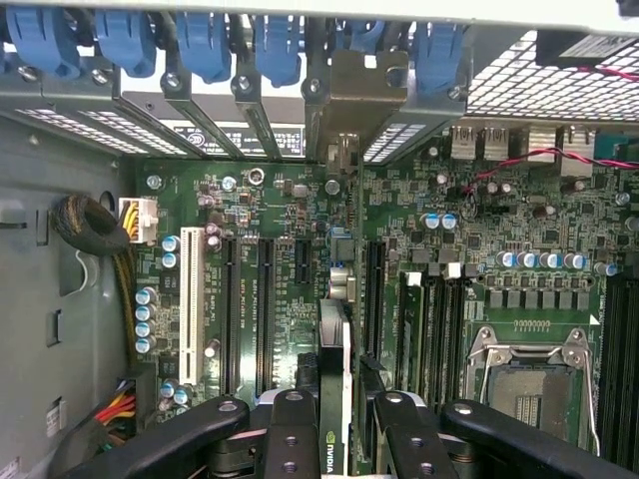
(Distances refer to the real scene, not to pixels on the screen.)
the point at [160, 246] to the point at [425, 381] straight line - 17 centimeters
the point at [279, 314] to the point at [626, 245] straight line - 21 centimeters
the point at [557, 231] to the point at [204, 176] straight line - 21 centimeters
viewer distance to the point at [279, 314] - 23 centimeters
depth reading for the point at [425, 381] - 23 centimeters
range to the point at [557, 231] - 23 centimeters
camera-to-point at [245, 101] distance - 11 centimeters
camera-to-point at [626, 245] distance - 23 centimeters
